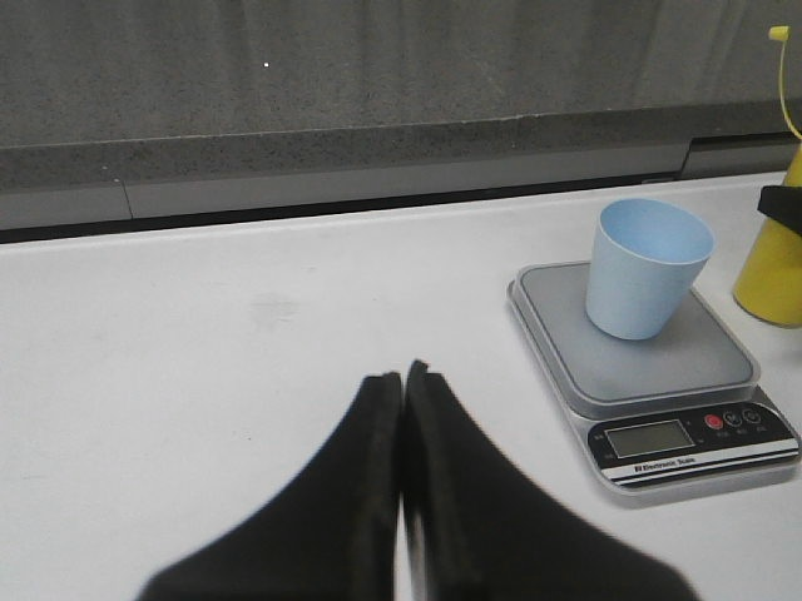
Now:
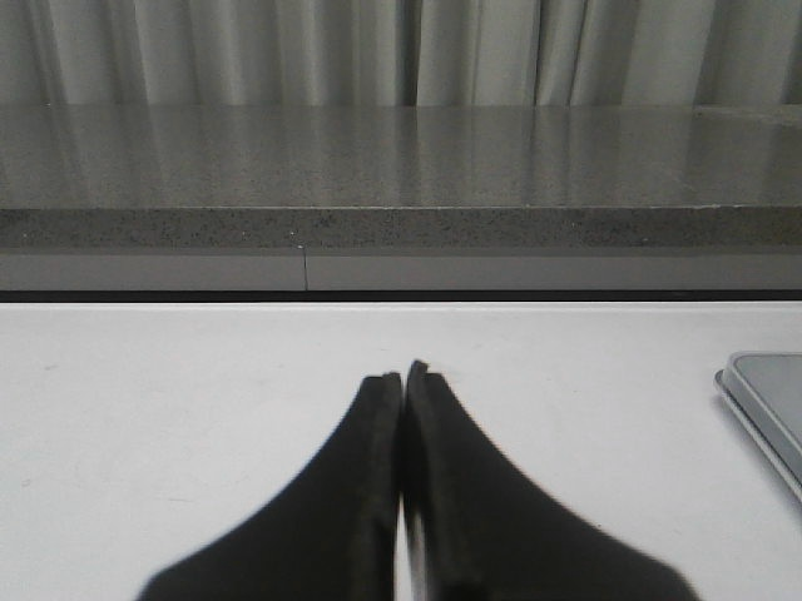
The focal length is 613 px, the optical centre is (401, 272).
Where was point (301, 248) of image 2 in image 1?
[118, 181]
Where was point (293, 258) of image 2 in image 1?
[112, 188]
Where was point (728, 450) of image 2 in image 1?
[512, 352]
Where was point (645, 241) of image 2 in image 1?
[459, 152]
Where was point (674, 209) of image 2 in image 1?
[483, 122]
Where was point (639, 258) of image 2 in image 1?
[455, 164]
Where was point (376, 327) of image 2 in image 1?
[211, 256]
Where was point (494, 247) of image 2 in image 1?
[320, 167]
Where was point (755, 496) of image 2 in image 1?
[527, 393]
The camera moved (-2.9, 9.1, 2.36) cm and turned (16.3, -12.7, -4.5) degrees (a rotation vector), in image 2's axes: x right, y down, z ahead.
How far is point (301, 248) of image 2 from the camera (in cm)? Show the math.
Match in image 1: (118, 181)
Lens distortion: small
Corrected for the turn = (118, 181) rotated by (-16.3, 12.7, 4.5) degrees = (272, 342)
Parallax in y = 342 − 248 = 94 px
Pixels from centre = 342 − 272 = 70 px
Depth = (focal length × move down − pixels from centre × move ahead) / parallax = (613 × 9.1 − 70 × 2.36) / 94 = (5578.3 − 165.2) / 94 = 5413.1 / 94 = 57.6 cm
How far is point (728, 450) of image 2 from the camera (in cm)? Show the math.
Match in image 1: (512, 352)
Lens distortion: small
Corrected for the turn = (512, 352) rotated by (-16.3, 12.7, 4.5) degrees = (663, 571)
Parallax in y = 571 − 450 = 121 px
Pixels from centre = 571 − 272 = 299 px
Depth = (focal length × move down − pixels from centre × move ahead) / parallax = (613 × 9.1 − 299 × 2.36) / 121 = (5578.3 − 705.64) / 121 = 4872.66 / 121 = 40.3 cm
